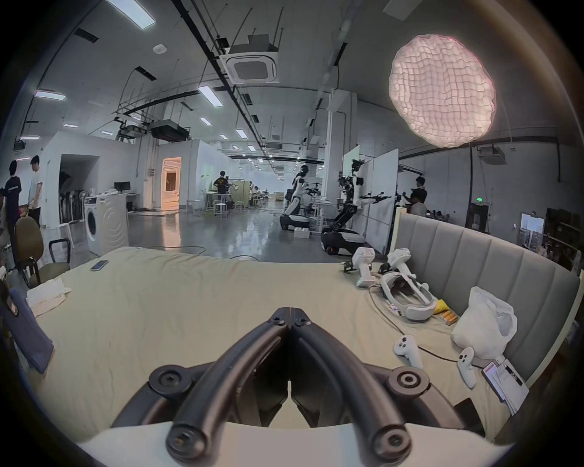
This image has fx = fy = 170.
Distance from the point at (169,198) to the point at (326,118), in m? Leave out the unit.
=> 7.2
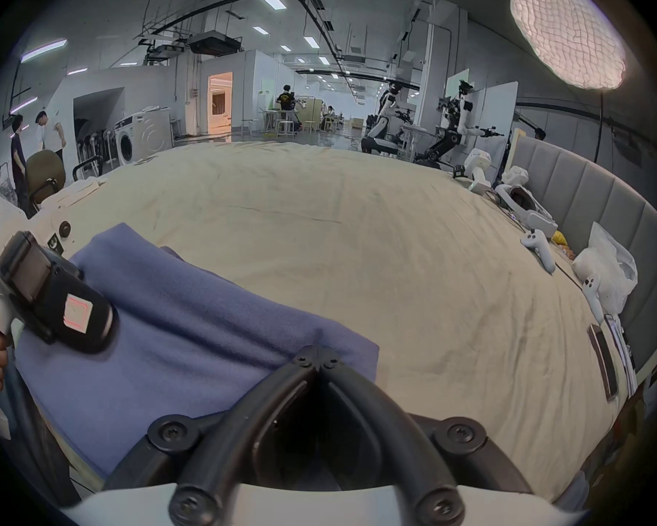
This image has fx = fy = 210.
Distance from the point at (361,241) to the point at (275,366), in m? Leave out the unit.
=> 0.2
